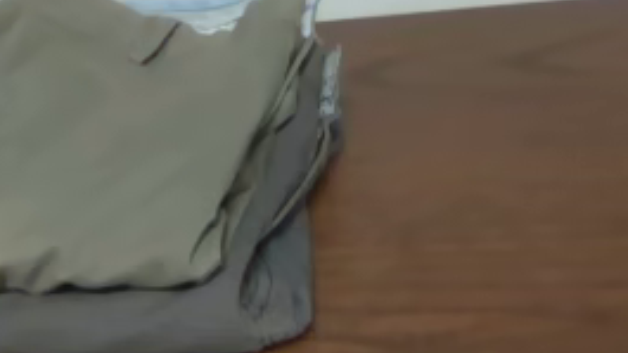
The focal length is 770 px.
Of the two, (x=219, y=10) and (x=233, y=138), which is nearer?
(x=233, y=138)

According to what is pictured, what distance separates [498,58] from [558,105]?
77 mm

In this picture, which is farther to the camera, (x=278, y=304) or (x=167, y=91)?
(x=167, y=91)

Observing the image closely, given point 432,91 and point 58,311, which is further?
point 432,91

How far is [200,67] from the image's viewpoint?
428 mm

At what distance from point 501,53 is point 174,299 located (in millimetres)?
327

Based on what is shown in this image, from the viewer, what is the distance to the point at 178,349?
0.318 meters

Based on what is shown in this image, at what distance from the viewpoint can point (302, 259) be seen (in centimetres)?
35.7

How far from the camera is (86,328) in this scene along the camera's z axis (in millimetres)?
316

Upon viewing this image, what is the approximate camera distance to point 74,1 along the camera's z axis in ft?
1.649

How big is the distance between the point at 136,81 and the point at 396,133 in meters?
0.155

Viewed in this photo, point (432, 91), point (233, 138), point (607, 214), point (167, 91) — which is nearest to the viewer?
point (233, 138)

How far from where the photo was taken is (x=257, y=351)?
31.9 centimetres

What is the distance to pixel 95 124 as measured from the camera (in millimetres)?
394

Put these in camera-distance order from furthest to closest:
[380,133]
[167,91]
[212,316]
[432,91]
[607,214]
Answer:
[432,91] > [380,133] > [167,91] > [607,214] > [212,316]

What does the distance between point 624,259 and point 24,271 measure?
263 mm

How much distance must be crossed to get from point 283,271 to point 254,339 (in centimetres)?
4.0

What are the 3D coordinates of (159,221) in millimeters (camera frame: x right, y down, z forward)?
(-62, 18, 318)

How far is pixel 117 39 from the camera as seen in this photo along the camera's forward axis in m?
0.478

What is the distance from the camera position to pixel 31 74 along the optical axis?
1.493ft

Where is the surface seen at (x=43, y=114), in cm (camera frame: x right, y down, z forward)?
(-14.2, -3.3, 41.4)

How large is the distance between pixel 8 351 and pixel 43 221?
5.4 centimetres

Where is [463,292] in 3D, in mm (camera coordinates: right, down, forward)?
(67, 52, 347)
